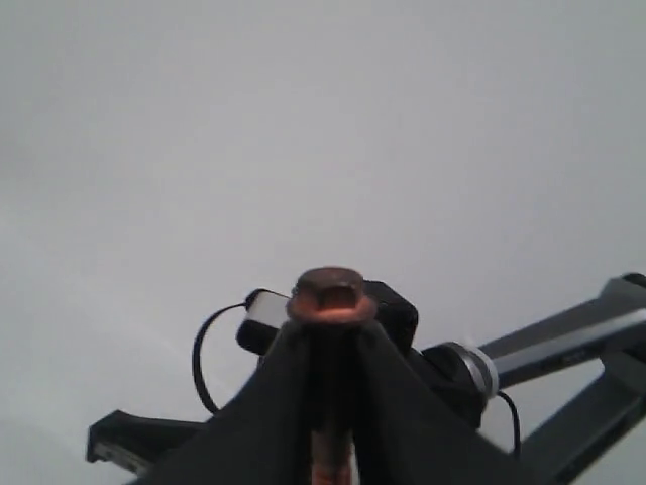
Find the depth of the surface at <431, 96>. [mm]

Estimated at 728 millimetres.

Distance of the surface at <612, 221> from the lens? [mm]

About 734 millimetres.

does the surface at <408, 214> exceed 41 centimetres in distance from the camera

yep

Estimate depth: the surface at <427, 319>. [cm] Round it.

About 74 centimetres from the camera.

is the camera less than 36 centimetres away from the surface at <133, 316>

nope

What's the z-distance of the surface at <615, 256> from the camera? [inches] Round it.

Around 29 inches.

